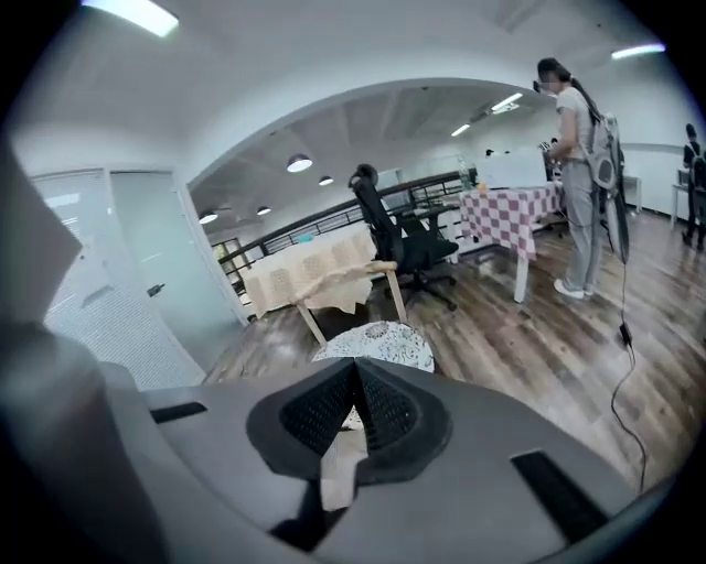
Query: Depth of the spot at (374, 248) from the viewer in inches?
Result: 41 inches.
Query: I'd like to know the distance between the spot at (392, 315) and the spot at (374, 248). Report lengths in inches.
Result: 25 inches.
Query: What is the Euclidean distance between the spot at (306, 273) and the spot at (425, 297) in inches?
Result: 43 inches.
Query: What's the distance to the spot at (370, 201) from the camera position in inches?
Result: 38 inches.
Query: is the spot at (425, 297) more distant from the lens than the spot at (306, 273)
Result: Yes.
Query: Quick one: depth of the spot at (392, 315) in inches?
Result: 54 inches.
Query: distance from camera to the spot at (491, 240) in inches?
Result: 41 inches.
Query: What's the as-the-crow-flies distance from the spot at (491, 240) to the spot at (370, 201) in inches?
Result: 38 inches.
